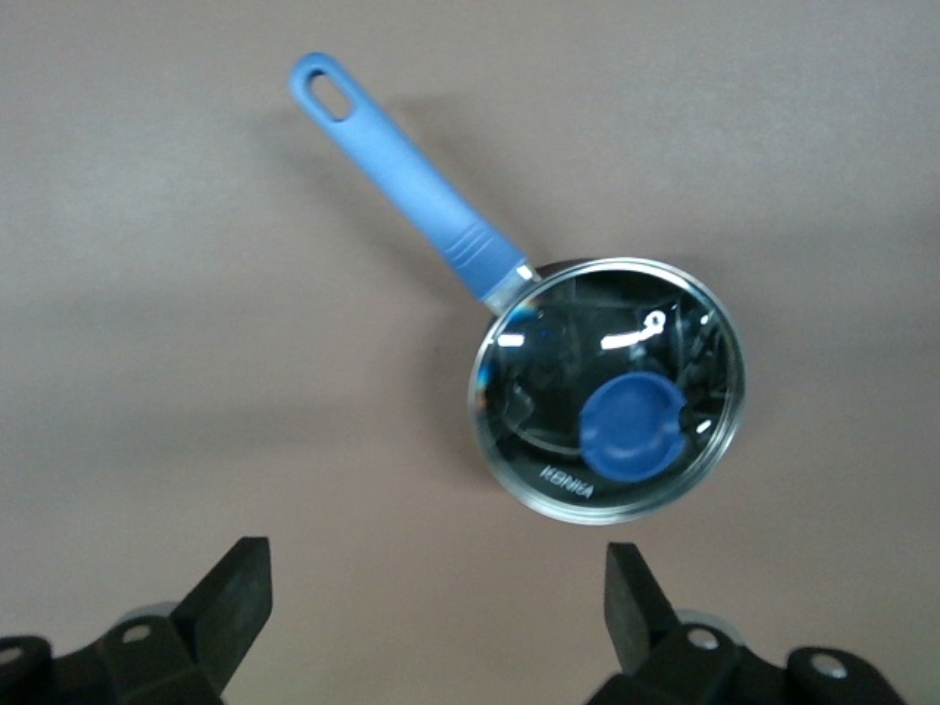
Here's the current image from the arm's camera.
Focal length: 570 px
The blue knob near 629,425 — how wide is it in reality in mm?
54 mm

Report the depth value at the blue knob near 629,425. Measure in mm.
303 mm

